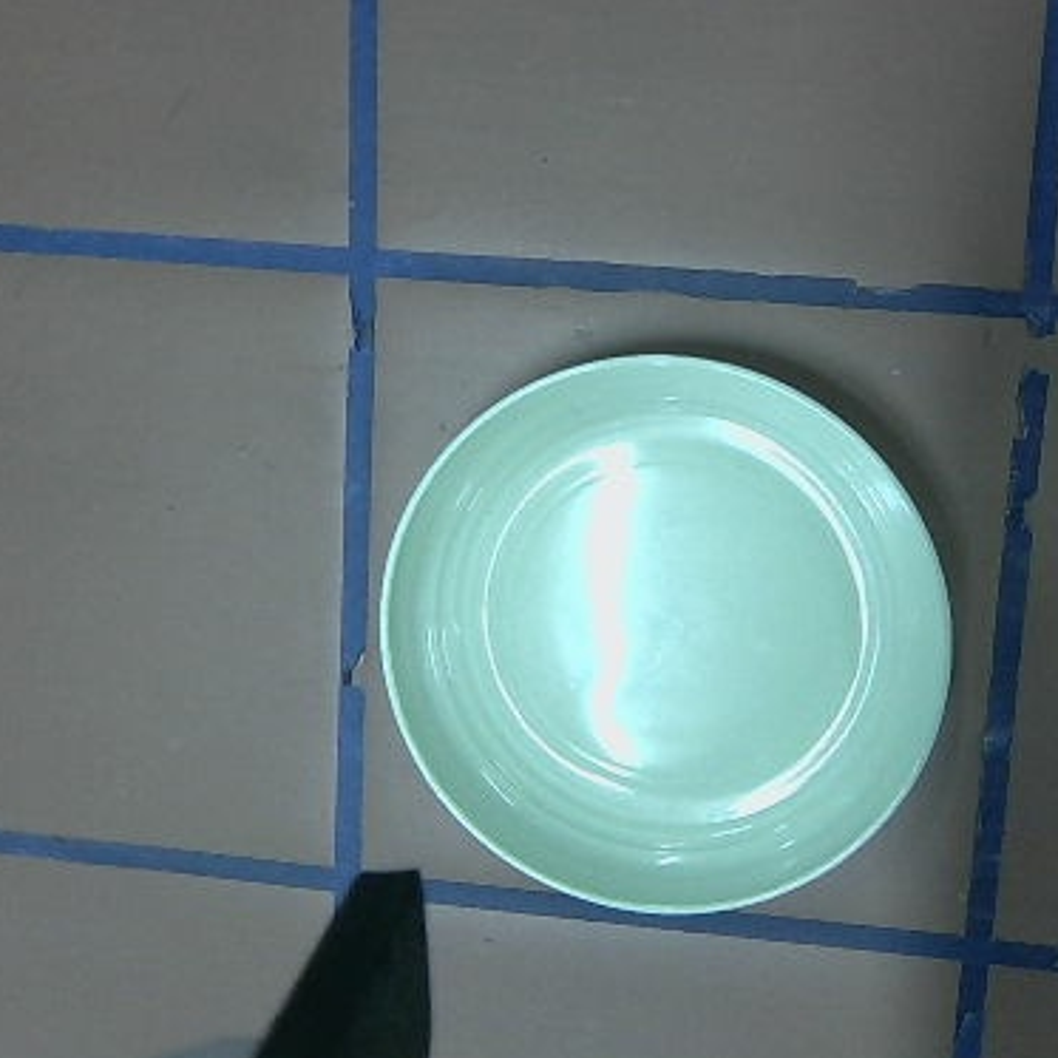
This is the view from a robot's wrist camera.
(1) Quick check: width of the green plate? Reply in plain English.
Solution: Roughly 20.5 cm.
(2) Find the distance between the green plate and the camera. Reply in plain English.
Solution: It's about 48.3 cm away.
